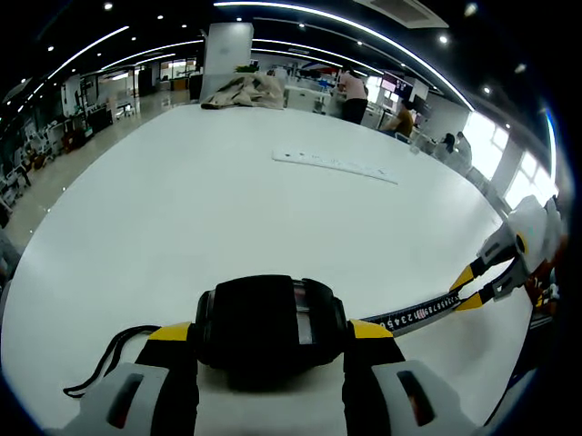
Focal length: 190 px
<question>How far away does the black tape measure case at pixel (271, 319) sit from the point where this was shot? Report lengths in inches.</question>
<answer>2.8 inches</answer>
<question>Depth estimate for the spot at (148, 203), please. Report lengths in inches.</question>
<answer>8.7 inches</answer>
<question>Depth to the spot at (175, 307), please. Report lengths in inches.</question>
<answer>5.6 inches</answer>
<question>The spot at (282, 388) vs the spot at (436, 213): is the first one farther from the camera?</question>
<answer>no</answer>
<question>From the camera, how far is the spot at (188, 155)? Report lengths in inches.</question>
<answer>12.8 inches</answer>
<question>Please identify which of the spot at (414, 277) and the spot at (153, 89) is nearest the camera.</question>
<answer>the spot at (414, 277)</answer>
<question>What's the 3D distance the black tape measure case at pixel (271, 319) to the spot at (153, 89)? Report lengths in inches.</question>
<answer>256.9 inches</answer>
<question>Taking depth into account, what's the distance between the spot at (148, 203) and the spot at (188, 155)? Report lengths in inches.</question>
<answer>5.8 inches</answer>
